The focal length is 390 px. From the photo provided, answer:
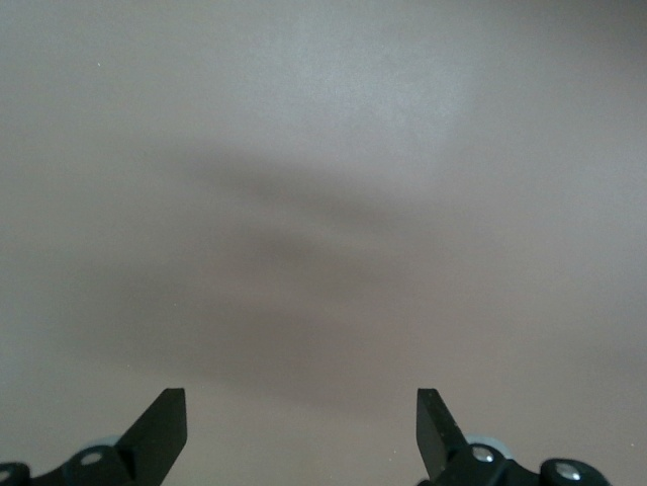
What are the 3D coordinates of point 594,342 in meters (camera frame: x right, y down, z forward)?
(0.353, 0.125, 0.511)

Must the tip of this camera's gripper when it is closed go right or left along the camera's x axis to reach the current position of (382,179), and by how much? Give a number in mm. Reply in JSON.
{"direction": "right", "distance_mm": 75}

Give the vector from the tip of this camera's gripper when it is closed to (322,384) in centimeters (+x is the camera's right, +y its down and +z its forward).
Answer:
(0.5, 12.3, 36.6)

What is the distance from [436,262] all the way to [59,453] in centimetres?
60.2

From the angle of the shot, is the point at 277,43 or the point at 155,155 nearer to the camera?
the point at 277,43

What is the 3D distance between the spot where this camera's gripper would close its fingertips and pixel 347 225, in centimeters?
31.7

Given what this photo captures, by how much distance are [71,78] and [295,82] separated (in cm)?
24.4

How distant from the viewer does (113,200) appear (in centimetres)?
46.0

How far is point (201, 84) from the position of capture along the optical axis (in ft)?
1.39

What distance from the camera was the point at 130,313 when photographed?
501 millimetres

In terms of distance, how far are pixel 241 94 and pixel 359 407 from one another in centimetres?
42.7

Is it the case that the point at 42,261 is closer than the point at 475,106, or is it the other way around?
the point at 475,106

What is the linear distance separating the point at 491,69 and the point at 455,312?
28.6 centimetres

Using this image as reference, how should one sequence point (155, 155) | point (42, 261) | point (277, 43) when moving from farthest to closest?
1. point (42, 261)
2. point (155, 155)
3. point (277, 43)

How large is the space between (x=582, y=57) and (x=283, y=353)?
48.5cm

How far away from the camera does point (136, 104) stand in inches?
16.86

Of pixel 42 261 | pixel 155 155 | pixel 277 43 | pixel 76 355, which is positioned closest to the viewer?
pixel 277 43

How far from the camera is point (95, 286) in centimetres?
49.1

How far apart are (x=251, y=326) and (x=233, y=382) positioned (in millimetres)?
89

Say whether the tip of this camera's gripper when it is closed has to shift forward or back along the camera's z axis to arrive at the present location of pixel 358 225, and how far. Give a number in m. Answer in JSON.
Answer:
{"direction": "forward", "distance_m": 0.302}

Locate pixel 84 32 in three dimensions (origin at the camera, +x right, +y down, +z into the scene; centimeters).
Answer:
(-25.5, -22.5, 40.8)

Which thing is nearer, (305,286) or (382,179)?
(382,179)

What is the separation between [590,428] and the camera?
1.807ft

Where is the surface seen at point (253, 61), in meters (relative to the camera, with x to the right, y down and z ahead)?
(-0.078, -0.198, 0.415)

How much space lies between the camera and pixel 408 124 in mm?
433

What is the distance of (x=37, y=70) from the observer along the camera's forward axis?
0.42 meters

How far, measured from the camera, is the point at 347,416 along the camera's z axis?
1.790 feet
